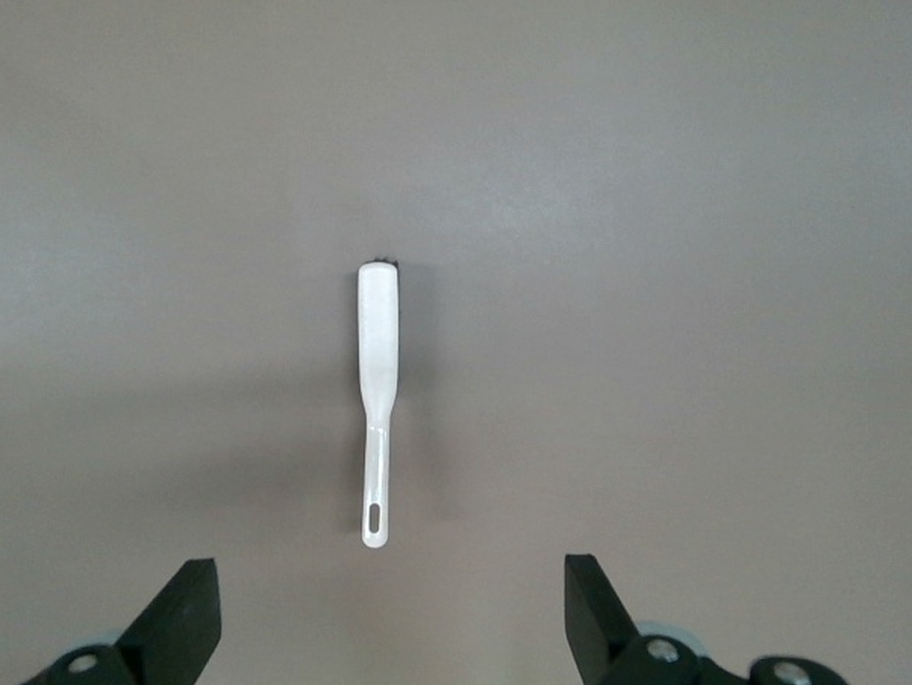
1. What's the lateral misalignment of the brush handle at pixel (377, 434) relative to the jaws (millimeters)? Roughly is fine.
38 mm to the left
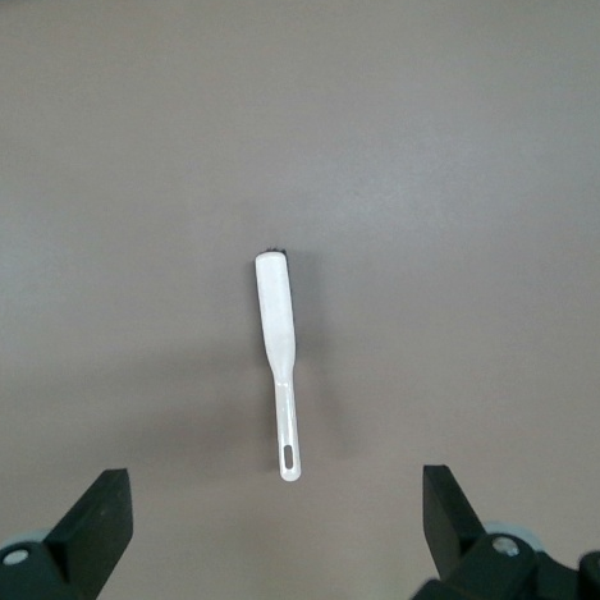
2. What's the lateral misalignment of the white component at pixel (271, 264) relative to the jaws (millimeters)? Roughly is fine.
31 mm to the left
